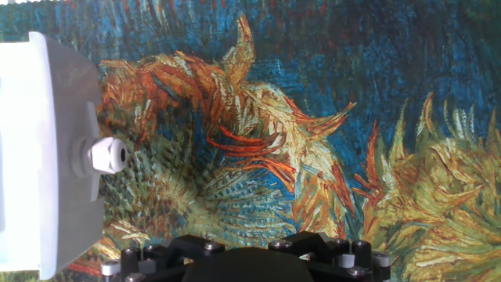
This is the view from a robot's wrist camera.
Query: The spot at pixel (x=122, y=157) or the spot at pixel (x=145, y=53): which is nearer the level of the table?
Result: the spot at pixel (x=145, y=53)
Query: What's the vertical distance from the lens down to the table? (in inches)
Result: 16.8 inches
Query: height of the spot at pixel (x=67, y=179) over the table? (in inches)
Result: 6.6 inches
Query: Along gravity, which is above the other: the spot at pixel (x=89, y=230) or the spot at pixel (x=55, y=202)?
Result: the spot at pixel (x=55, y=202)
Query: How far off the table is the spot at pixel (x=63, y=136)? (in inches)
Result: 6.8 inches
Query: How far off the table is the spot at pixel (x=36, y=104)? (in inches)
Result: 7.3 inches
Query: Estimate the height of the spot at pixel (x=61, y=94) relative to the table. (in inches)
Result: 6.7 inches
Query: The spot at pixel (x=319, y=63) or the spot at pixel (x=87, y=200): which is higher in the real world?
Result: the spot at pixel (x=87, y=200)
